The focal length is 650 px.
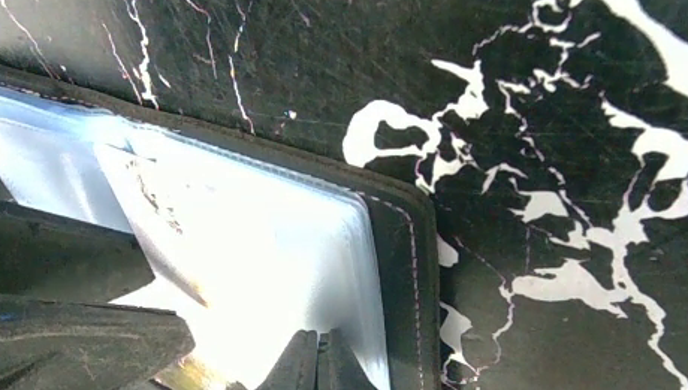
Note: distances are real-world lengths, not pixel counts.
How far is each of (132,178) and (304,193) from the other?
5.4cm

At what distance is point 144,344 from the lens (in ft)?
0.514

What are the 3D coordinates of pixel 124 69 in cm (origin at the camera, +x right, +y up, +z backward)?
(-4.7, 2.7, -14.0)

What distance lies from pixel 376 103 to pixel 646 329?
5.6 centimetres

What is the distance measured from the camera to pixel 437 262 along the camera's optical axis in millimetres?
119

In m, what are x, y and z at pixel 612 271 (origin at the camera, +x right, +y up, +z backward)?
(0.041, -0.012, -0.099)

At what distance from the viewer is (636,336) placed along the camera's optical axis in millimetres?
105

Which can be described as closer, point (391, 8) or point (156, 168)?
point (391, 8)

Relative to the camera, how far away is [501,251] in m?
0.110

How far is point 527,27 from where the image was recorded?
3.21 inches

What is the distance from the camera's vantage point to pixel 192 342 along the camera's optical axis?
168 mm

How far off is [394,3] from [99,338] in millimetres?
104

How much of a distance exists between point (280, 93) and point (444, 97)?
0.108 ft

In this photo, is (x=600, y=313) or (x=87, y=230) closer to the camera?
(x=600, y=313)

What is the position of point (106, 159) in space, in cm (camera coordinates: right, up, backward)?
(-5.6, 0.8, -15.4)

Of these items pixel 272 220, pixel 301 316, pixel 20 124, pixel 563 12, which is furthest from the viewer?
pixel 20 124

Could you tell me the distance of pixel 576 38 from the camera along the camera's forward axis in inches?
3.11

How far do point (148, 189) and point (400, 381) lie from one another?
0.245 feet

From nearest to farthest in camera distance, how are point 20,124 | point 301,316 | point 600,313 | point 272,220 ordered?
point 600,313
point 272,220
point 301,316
point 20,124

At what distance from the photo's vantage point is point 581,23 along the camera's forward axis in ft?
0.254

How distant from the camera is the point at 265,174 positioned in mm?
125
